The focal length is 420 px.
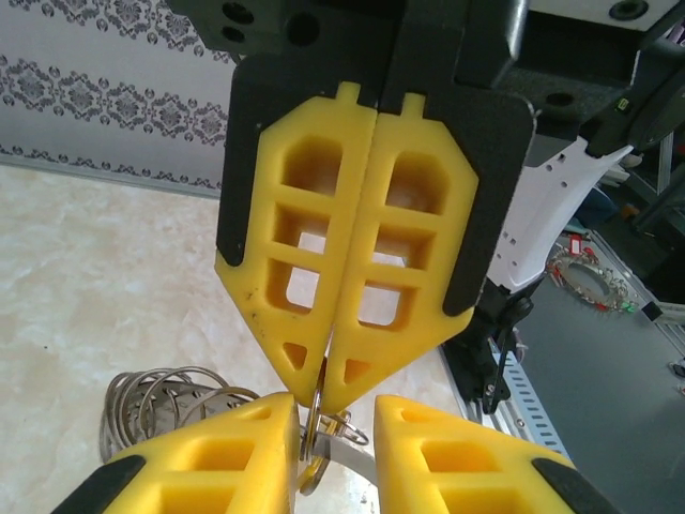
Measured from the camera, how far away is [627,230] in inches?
126.45

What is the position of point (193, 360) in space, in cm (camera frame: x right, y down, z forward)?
(-14.8, 10.4, 43.7)

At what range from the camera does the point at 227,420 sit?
0.077 m

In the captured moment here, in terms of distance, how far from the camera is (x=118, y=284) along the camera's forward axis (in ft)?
1.557

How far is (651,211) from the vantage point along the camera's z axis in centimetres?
314.4

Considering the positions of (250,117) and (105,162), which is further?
(105,162)

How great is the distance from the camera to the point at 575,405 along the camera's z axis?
0.567 metres

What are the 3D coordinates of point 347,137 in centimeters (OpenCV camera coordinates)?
(0.2, -2.1, 7.3)

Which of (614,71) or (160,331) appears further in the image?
(160,331)

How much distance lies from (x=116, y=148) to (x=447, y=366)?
589 millimetres

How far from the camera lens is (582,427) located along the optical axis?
0.542 m

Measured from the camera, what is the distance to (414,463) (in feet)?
0.208

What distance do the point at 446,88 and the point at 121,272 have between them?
498mm

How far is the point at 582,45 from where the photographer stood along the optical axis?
91 millimetres

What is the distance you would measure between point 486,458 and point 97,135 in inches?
28.30

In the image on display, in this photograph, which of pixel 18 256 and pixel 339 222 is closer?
pixel 339 222

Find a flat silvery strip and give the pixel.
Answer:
[359,463]

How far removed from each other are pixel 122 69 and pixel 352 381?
2.105ft
